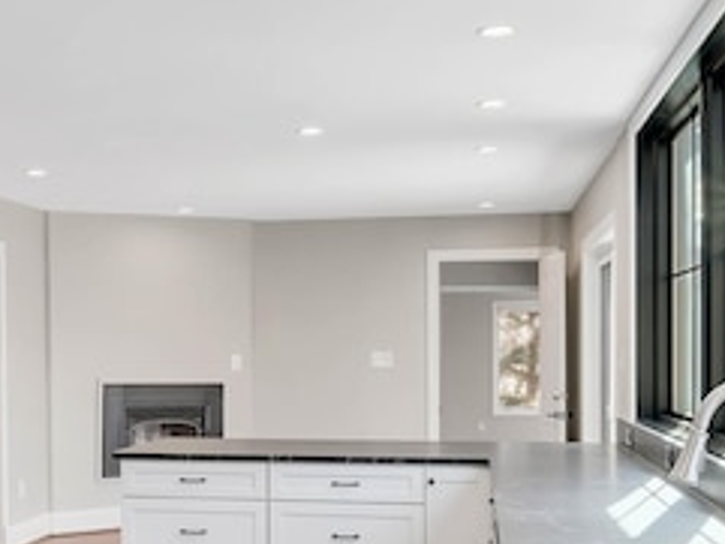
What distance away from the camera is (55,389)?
24.8 feet

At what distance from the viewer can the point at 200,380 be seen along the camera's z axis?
324 inches

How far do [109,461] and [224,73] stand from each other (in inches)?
173

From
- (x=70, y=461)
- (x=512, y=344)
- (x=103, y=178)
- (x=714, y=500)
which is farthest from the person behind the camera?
(x=512, y=344)

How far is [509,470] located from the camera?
4.16 metres

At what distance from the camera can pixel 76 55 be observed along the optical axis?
3.79 metres

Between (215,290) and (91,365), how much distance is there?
3.65 feet

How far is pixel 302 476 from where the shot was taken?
15.3 ft

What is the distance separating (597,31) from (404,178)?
9.87 feet

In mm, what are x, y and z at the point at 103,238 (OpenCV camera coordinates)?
(-1807, -238, 7889)

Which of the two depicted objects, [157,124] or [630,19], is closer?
[630,19]

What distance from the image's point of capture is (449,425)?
9.76m

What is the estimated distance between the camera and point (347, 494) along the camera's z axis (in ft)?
15.3

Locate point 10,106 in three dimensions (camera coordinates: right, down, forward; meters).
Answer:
(-1.41, -0.67, 4.50)

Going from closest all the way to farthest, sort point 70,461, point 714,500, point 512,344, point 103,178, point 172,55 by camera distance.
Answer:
point 714,500 < point 172,55 < point 103,178 < point 70,461 < point 512,344

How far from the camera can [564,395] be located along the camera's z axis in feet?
24.5

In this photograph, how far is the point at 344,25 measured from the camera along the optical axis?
3601 mm

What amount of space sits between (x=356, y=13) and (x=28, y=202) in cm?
439

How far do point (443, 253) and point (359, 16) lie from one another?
5.14 metres

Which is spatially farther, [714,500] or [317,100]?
[317,100]

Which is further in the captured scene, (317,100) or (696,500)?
(317,100)

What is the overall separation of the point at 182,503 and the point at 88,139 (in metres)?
1.77

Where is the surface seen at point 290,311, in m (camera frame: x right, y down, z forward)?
(-0.55, 0.29, 8.52)
